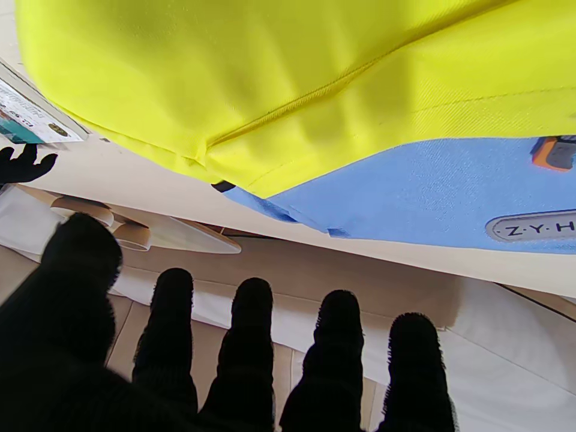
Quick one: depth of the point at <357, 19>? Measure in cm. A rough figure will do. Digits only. 15
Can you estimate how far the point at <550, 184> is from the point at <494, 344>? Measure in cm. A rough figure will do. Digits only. 38
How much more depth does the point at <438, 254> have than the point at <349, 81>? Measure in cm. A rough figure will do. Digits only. 26
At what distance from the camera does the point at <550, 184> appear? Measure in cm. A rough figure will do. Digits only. 19
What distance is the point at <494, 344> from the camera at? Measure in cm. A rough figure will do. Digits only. 48
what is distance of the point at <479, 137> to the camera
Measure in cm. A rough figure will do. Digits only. 18
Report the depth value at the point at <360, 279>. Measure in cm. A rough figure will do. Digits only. 53
